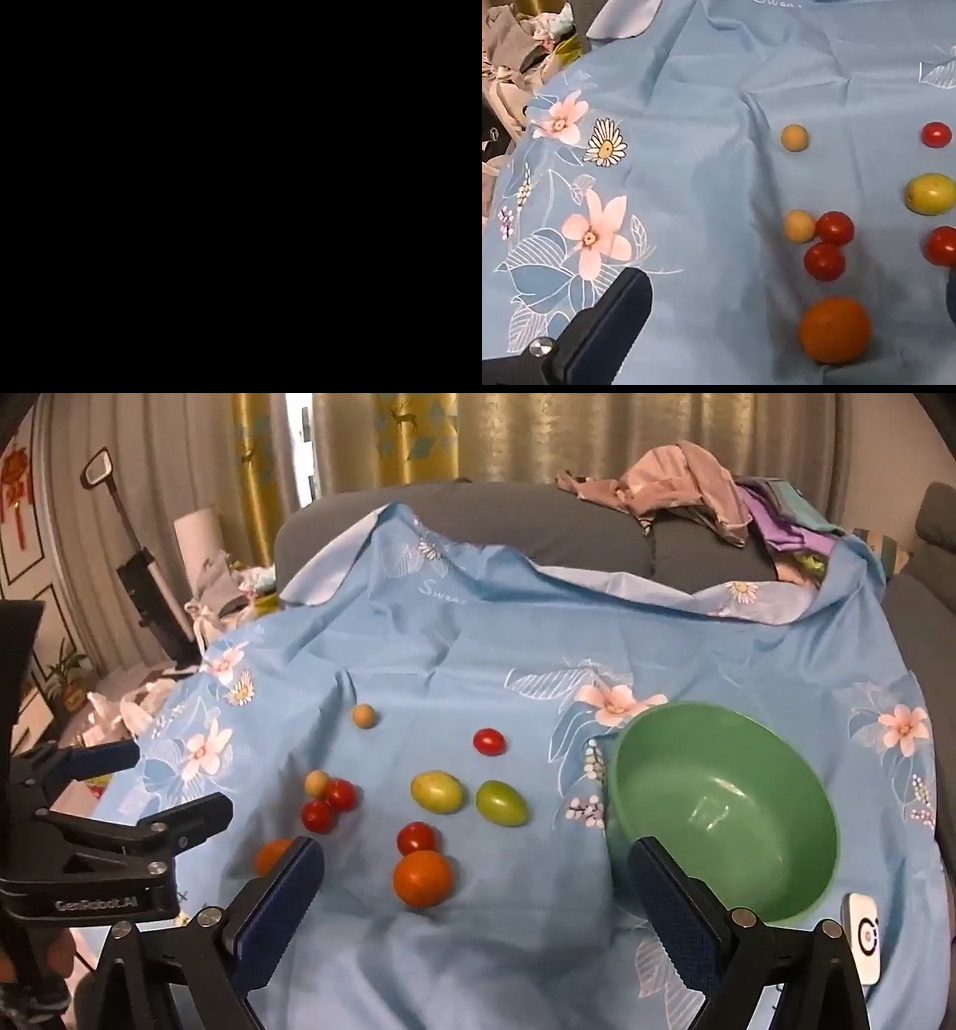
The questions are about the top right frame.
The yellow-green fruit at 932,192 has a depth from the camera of 237 millimeters.
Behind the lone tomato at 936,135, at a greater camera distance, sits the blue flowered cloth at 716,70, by 149 millimeters.
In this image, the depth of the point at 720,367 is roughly 224 millimeters.
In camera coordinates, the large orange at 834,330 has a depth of 191 millimeters.
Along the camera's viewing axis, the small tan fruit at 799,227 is 259 millimeters out.
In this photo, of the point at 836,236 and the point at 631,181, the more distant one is the point at 631,181.
